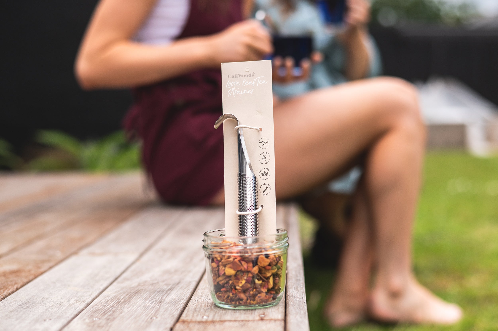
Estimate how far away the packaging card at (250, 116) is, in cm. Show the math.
Opposite edges: (245, 61), (251, 235)
Physical size ~ 23.8 cm
Size in the image = sqrt((251 - 245)**2 + (235 - 61)**2) = 174 px
Focal length ~ 520 px
Distance from the camera = focal length * physical size / size in the image = 520 * 23.8 / 174 = 71.1 cm
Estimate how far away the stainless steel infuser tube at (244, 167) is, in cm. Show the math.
Opposite edges: (230, 113), (257, 235)
Physical size ~ 17.0 cm
Size in the image = sqrt((257 - 230)**2 + (235 - 113)**2) = 125 px
Distance from the camera = focal length * physical size / size in the image = 520 * 17.0 / 125 = 70.7 cm
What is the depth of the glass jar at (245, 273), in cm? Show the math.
Opposite edges: (205, 266), (286, 266)
Physical size ~ 10.7 cm
Size in the image = 286 - 205 = 81 px
Distance from the camera = focal length * physical size / size in the image = 520 * 10.7 / 81 = 68.7 cm
